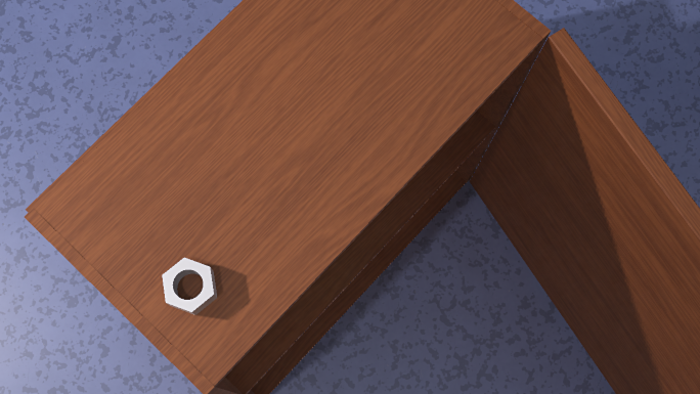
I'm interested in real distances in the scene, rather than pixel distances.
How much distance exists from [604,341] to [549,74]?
1.136ft

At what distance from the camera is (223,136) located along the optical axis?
2.017ft

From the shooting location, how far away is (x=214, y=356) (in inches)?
22.67

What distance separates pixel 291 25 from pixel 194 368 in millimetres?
255

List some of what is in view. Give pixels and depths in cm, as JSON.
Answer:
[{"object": "nut", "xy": [174, 279], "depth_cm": 57.4}]

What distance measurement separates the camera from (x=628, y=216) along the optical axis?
26.84 inches

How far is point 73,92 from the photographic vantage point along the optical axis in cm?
103.9

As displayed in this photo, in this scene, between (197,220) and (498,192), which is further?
(498,192)

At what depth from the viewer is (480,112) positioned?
823mm

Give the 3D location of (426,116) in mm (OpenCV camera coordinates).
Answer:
(54, -57, 621)

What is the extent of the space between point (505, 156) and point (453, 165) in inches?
2.86

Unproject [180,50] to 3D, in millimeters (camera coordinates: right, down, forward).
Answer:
(-205, -177, 1054)

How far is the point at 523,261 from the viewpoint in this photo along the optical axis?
995 millimetres

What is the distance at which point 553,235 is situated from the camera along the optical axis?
0.86m

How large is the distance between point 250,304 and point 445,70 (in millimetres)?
217

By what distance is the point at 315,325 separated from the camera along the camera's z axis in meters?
0.96
